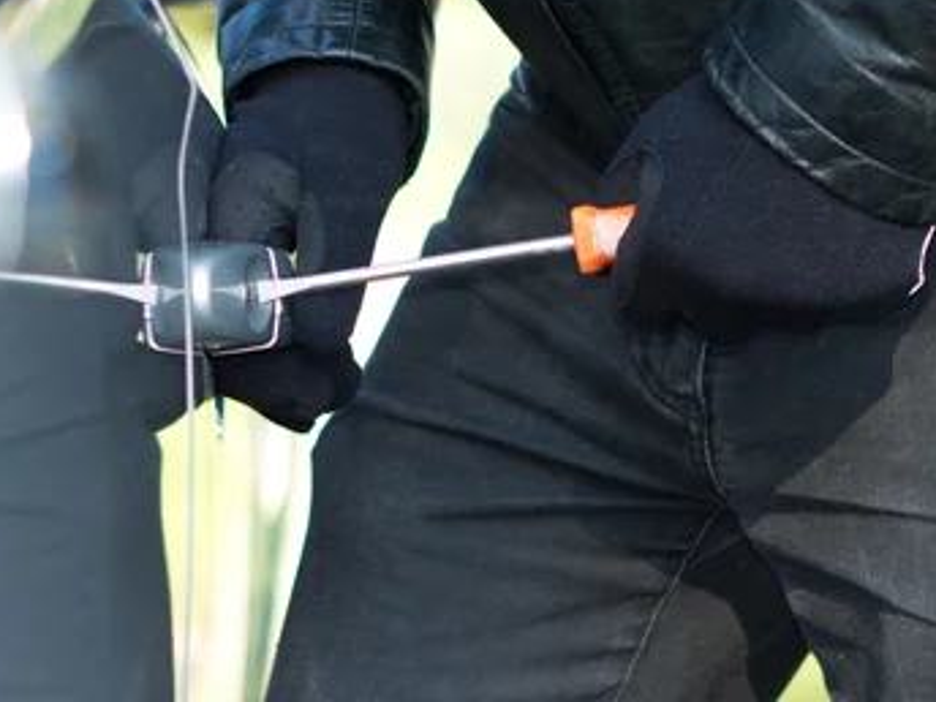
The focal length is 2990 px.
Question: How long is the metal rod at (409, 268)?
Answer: ~0.4 feet

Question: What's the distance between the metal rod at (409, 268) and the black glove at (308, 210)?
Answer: ~0.3 feet

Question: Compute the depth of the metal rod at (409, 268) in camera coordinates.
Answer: ~4.2 feet

